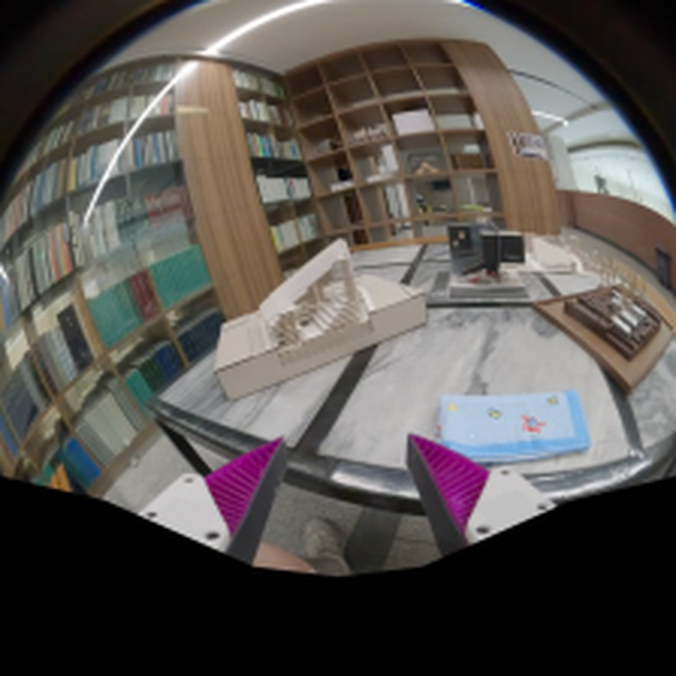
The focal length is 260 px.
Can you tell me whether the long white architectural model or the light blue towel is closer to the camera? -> the light blue towel
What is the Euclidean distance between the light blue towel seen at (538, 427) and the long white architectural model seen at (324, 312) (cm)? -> about 52.6 cm
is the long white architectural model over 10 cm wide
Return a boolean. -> true
